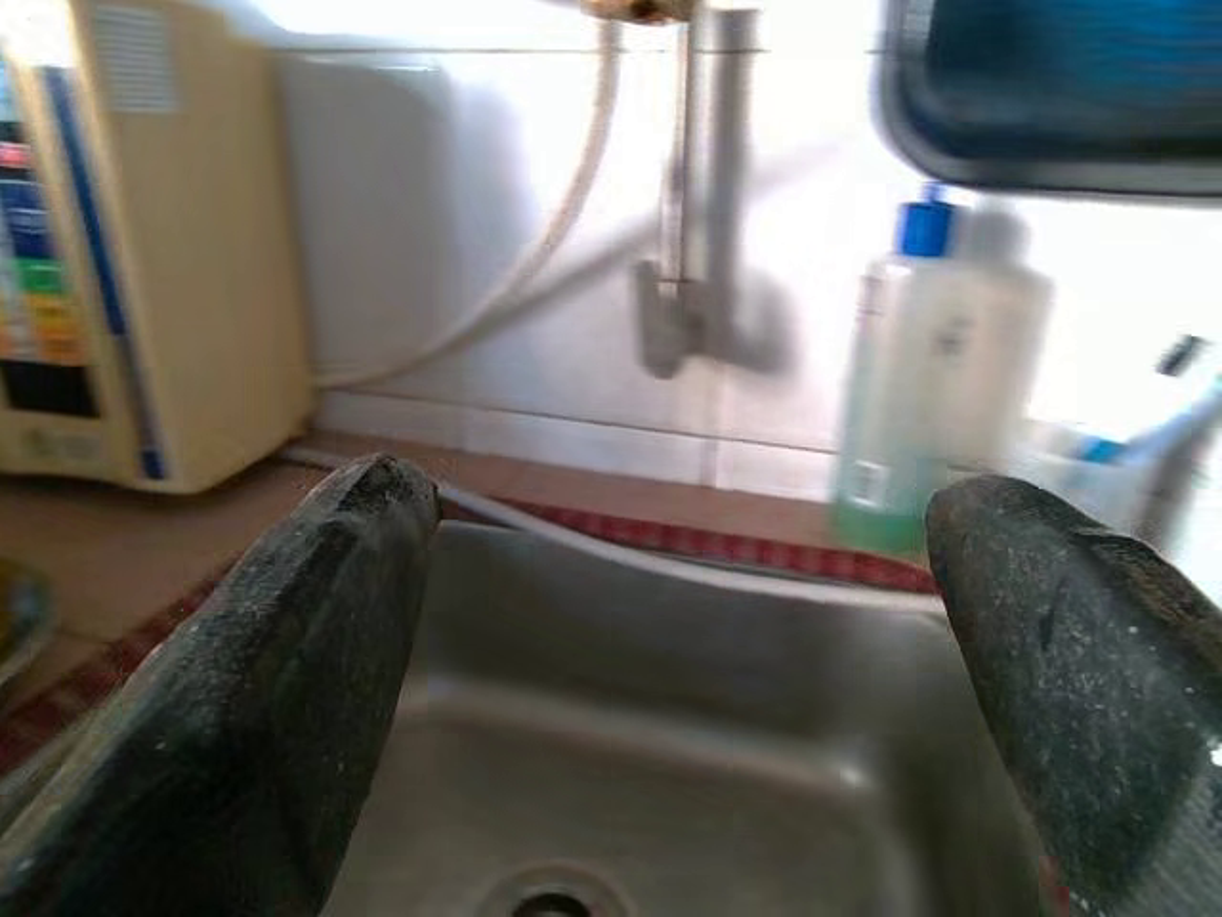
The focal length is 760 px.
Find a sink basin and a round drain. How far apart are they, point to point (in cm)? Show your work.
Sink basin: pixel (621, 740), depth ≈ 51.5 cm
Round drain: pixel (554, 889), depth ≈ 43.7 cm
Gap in the image plane ≈ 6.9 cm
Depth gap = 51.5 - 43.7 = 7.8 cm
Distance = √(gap in the image plane² + depth gap²) = √(6.9² + 7.8²) = 10.4 cm
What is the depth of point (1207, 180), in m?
0.363
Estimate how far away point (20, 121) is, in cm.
39.0
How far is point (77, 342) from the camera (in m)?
0.432
